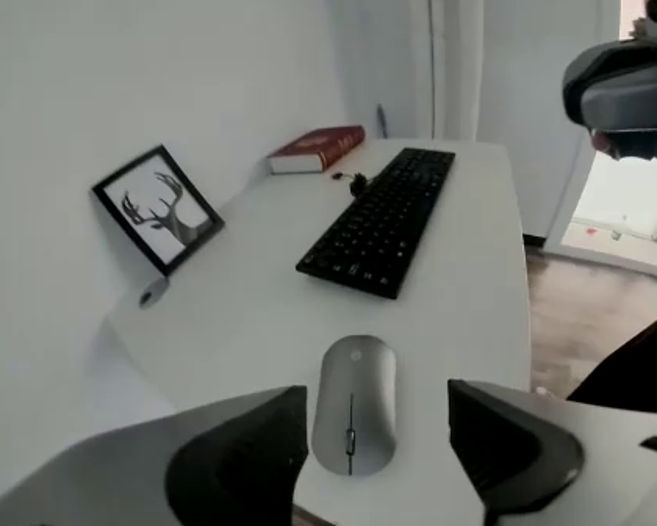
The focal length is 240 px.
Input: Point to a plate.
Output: This photo doesn't show any plate.
